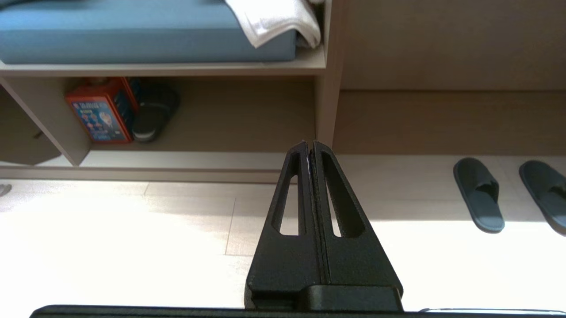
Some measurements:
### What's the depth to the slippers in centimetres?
I'd say 89.0 cm.

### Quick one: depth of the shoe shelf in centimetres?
The depth is 94.6 cm.

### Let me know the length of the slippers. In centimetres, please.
It's about 26.7 cm long.

